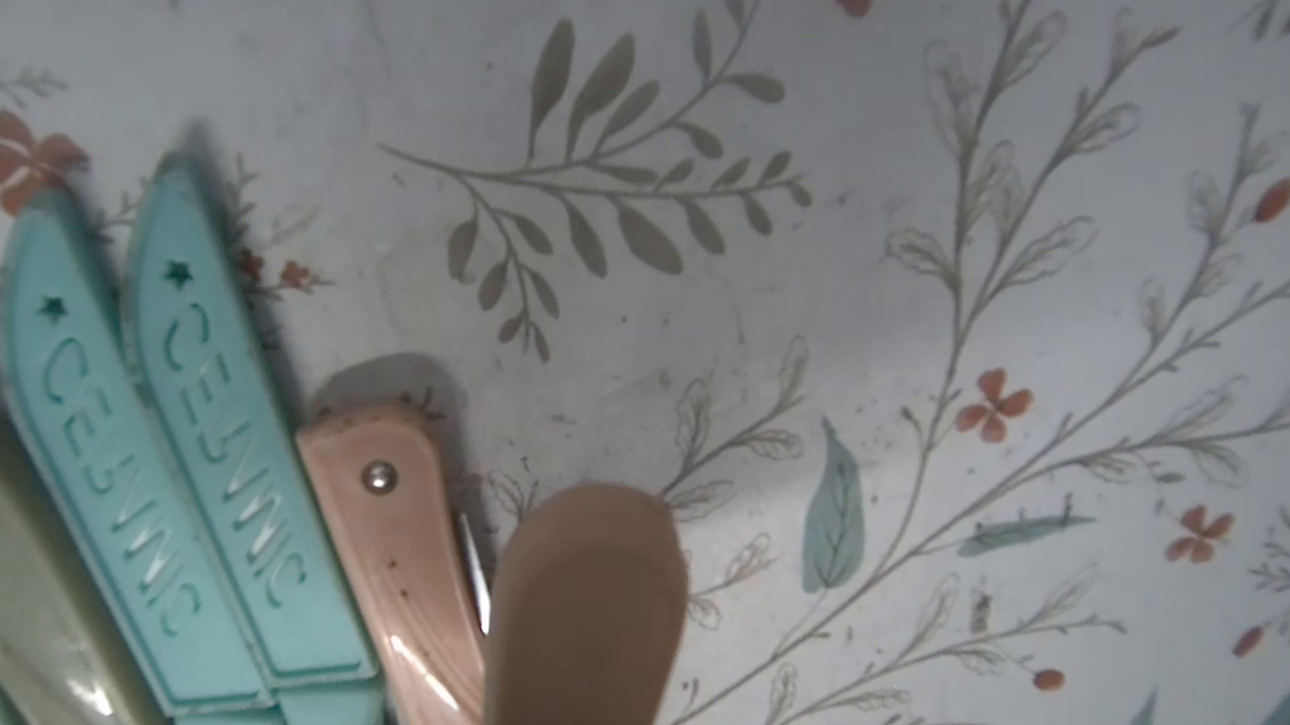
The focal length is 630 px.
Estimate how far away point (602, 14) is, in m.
0.09
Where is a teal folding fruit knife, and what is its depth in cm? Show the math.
Pixel: (180, 488)
Edge pixels: (118, 621), (328, 543)
Size in the image = sqrt((328 - 118)**2 + (621 - 543)**2) = 224 px
True size ~ 3.9 cm
Depth = focal length * true size / size in the image = 630 * 3.9 / 224 = 11.0 cm
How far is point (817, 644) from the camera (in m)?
0.14
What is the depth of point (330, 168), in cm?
9.7
